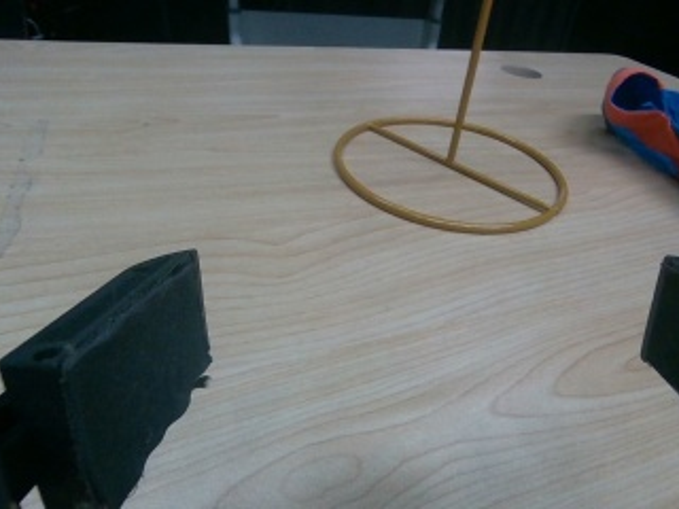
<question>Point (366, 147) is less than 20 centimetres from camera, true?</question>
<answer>no</answer>
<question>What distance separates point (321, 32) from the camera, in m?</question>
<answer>1.728 metres</answer>
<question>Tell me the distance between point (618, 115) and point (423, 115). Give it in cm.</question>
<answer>16.1 centimetres</answer>
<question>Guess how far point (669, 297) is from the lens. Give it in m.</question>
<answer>0.080 metres</answer>
